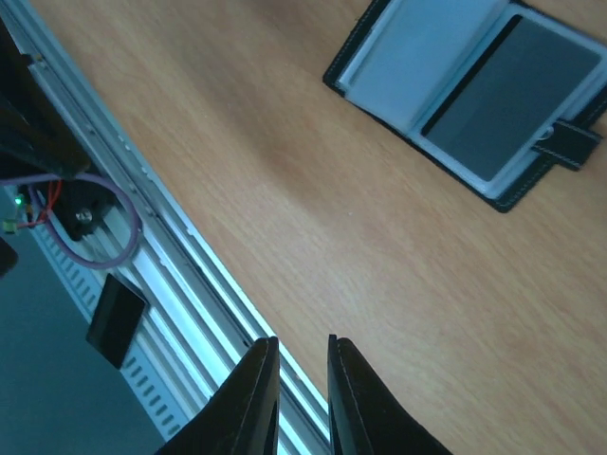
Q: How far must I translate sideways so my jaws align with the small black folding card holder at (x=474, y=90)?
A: 0.103 meters to the right, more or less.
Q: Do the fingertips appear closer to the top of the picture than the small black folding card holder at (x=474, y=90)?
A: No.
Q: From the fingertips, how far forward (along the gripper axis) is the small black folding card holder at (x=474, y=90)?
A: Something like 0.168 meters.
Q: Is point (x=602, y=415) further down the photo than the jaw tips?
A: Yes.
